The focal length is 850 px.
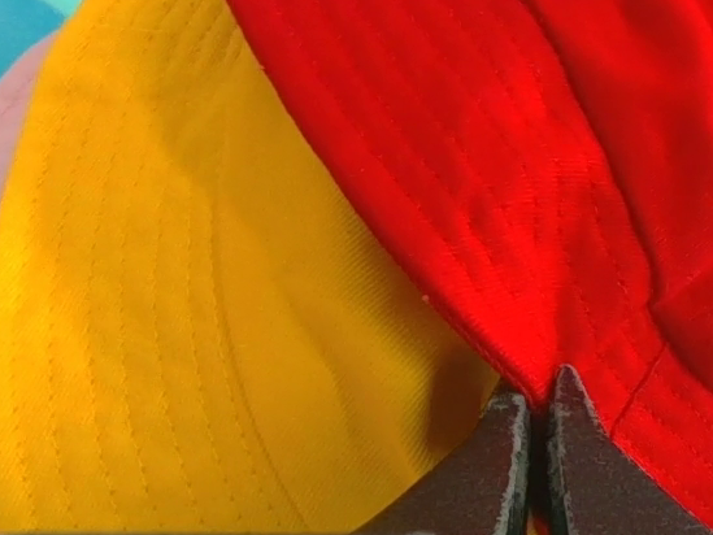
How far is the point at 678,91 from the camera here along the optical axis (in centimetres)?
14.1

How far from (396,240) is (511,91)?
0.04 metres

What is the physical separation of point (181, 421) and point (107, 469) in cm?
1.3

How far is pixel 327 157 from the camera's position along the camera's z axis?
0.436 ft

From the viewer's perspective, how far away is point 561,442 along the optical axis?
103 mm

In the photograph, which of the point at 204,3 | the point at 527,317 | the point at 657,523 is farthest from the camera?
the point at 204,3

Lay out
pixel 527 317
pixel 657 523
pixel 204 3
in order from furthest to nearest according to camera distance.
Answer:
pixel 204 3 → pixel 527 317 → pixel 657 523

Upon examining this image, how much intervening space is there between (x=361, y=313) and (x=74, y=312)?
0.05 metres

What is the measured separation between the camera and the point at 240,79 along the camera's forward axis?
15.7cm

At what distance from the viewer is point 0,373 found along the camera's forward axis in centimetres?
14.5

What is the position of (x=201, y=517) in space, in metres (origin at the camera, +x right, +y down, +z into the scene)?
(-0.024, 0.041, 0.145)

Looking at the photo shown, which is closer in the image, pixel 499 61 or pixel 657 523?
pixel 657 523

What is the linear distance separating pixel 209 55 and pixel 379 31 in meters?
0.03

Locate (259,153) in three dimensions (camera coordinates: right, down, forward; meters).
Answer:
(-0.016, -0.020, 0.153)

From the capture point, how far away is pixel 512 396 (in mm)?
125

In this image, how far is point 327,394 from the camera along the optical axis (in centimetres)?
14.5

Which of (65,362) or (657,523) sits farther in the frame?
(65,362)

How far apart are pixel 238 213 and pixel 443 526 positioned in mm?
85

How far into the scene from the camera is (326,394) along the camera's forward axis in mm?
145

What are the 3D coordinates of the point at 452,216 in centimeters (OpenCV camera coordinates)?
(1.6, -0.8, 13.4)

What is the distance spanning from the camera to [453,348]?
0.14m

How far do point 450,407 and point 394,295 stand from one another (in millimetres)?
21
